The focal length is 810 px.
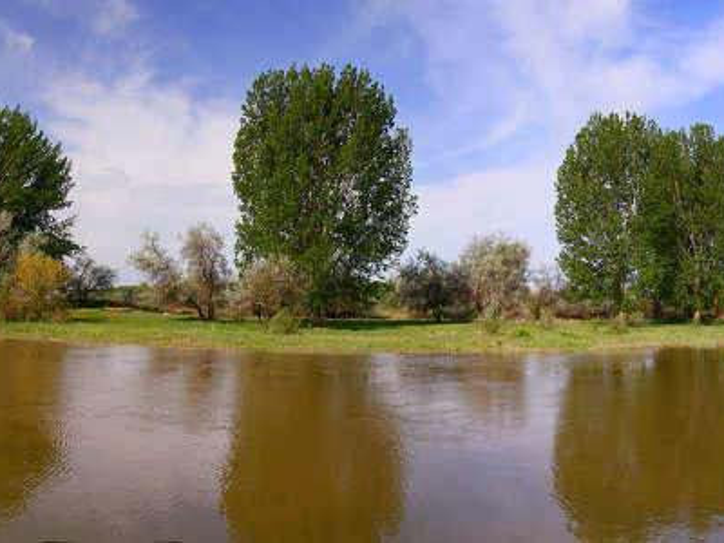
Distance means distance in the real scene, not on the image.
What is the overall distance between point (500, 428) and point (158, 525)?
6.66 meters

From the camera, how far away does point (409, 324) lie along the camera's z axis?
44539 millimetres

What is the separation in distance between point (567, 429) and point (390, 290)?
44222 mm

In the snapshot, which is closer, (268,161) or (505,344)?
(505,344)

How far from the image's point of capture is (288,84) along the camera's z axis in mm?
41920

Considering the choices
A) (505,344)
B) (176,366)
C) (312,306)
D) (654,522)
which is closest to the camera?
(654,522)

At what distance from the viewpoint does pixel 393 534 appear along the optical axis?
8127mm

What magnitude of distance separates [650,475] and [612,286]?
125 feet

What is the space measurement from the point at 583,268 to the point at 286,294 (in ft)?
63.5

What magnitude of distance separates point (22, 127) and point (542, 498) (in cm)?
5322

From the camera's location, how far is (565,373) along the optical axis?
22000mm

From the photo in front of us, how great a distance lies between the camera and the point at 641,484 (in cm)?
967

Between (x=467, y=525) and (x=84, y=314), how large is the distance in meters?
43.2

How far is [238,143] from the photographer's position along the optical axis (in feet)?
143

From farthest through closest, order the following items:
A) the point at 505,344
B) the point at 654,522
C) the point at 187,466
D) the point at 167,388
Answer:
the point at 505,344 > the point at 167,388 > the point at 187,466 > the point at 654,522

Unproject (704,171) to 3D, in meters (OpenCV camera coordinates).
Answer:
(22.03, -6.43, 48.39)

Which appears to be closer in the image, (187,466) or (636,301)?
(187,466)

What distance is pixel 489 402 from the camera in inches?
655

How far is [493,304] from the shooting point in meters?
44.9

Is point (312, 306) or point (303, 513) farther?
point (312, 306)

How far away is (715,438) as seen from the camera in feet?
40.2

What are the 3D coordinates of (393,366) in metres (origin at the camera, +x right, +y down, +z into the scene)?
(1.13, 2.76, 23.74)

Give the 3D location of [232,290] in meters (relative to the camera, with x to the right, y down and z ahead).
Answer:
(-5.69, 0.93, 41.13)
